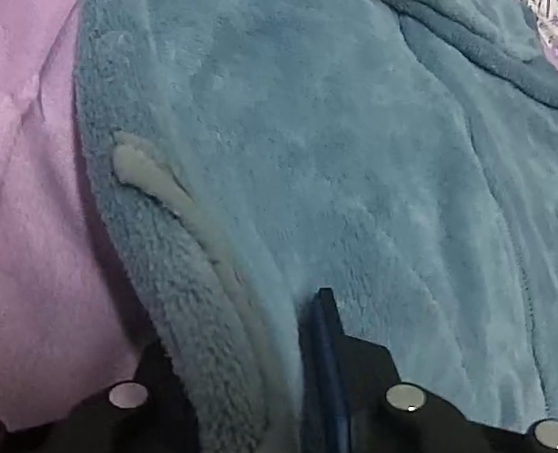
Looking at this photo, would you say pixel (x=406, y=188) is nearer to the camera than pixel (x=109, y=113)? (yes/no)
No.
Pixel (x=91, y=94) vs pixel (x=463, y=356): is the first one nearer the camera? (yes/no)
Yes.
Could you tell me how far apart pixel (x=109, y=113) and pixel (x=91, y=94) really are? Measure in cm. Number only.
0.8
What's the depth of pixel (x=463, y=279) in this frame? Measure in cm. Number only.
15.8
